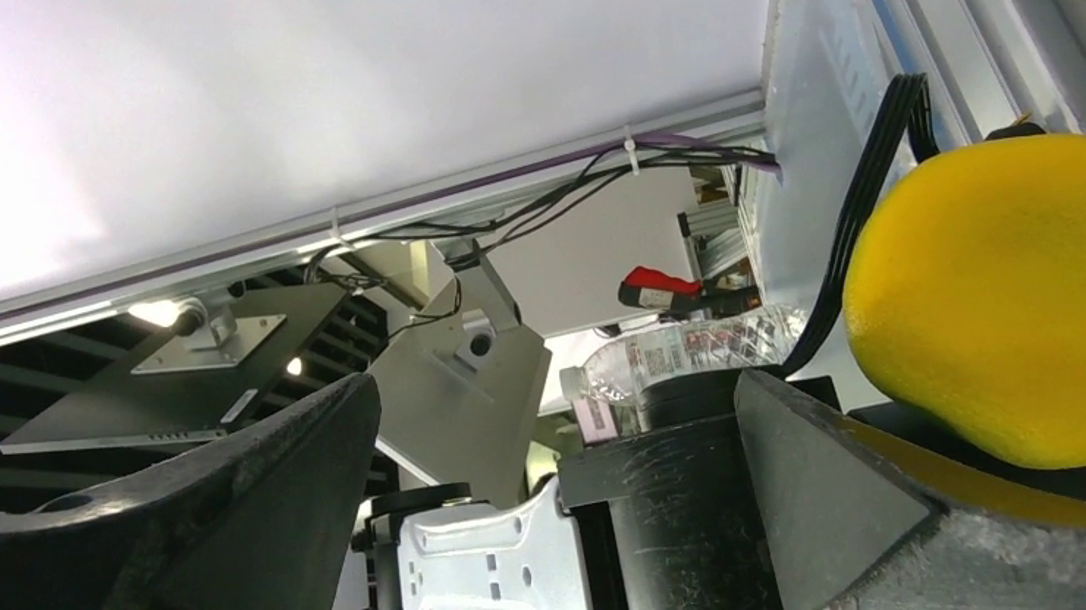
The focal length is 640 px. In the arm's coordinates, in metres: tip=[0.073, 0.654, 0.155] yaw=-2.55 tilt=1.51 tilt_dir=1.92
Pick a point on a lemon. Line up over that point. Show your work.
Lemon: at (1010, 285)
Spot straight below the gripper: (911, 311)
Offset right in the picture ≈ -0.005 m (as if seen from straight overhead; perspective puts the point's pixel right of the landing spot)
Offset up in the picture ≈ 0.003 m
Picture right, in the arm's axes = (cos(yaw), sin(yaw)) = (cos(-2.55), sin(-2.55)) = (-0.830, -0.558)
Picture up, in the arm's axes = (-sin(yaw), cos(yaw)) = (0.558, -0.830)
Move = offset right × picture right + offset up × picture up = -0.005 × (-0.830, -0.558) + 0.003 × (0.558, -0.830) = (0.006, 0.000) m
Target = tip + move = (0.073, 0.654) + (0.006, 0.000) = (0.079, 0.654) m
Distance to move = √(0.006² + 0.000²) = 0.006 m
Lined up before the move (within 0.02 m)? 0.006 < 0.02, so yes
